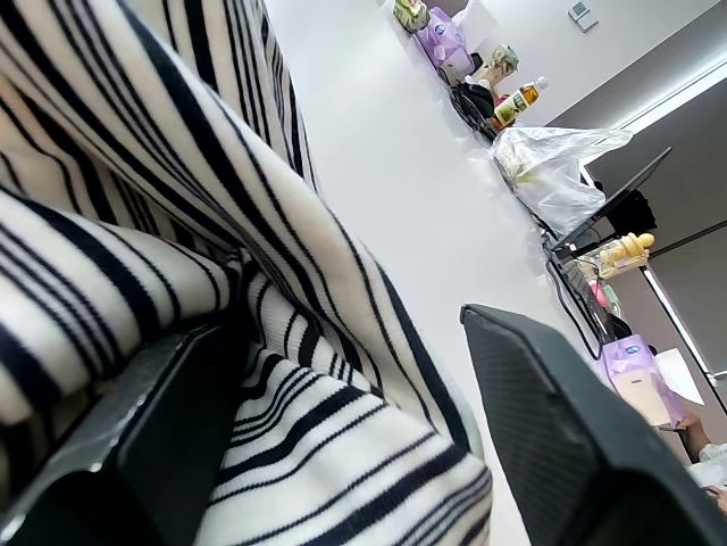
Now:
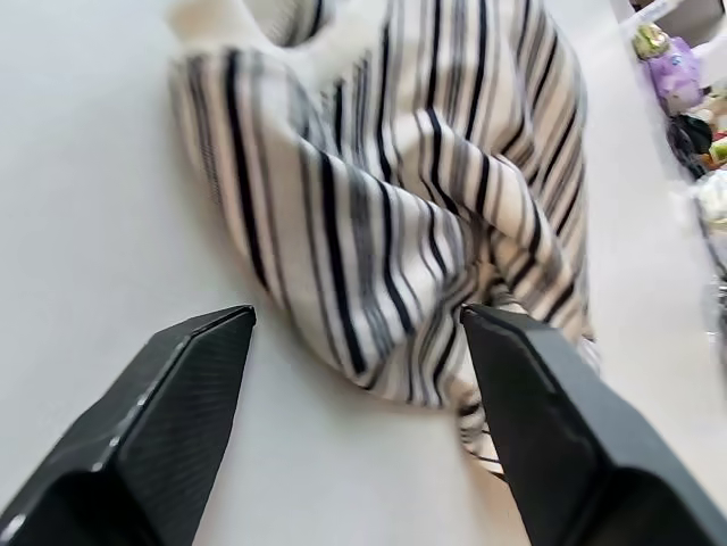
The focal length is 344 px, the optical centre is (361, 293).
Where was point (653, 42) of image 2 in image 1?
[413, 10]
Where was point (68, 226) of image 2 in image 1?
out of view
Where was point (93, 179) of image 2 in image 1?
out of view
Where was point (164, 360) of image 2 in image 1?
on the gripper
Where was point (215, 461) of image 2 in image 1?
on the gripper
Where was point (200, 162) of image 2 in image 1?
out of view
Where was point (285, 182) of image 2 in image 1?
out of view
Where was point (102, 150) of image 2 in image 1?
out of view
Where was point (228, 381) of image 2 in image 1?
on the gripper
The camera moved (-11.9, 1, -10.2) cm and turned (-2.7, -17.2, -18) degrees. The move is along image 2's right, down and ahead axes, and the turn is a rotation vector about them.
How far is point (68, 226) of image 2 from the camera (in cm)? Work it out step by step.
Same point in image 1: out of view, so can't triangulate
Estimated depth ≈ 8.0 cm
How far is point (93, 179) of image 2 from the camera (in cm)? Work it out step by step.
Same point in image 1: out of view, so can't triangulate
Estimated depth ≈ 8.5 cm
